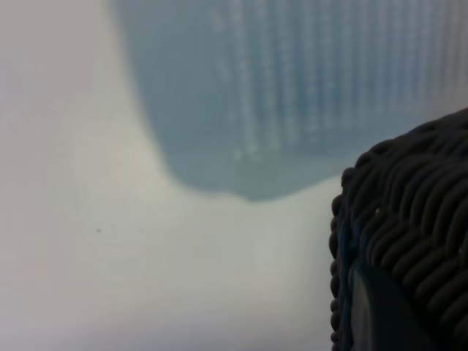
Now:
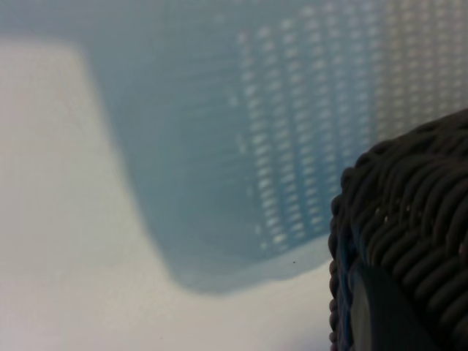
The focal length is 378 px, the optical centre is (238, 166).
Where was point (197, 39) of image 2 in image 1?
out of view
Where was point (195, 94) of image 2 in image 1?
out of view
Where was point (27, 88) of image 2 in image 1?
out of view
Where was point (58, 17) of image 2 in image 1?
out of view
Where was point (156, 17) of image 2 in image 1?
out of view
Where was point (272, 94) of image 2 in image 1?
out of view
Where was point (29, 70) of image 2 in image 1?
out of view
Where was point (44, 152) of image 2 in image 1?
out of view
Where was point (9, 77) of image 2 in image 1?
out of view
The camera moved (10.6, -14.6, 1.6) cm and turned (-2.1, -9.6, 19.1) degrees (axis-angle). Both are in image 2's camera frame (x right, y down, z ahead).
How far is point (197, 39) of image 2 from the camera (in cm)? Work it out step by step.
Same point in image 1: out of view, so can't triangulate
Depth ≈ 18.9 cm
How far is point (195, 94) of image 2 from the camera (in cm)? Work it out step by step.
Same point in image 1: out of view, so can't triangulate
Depth ≈ 19.9 cm
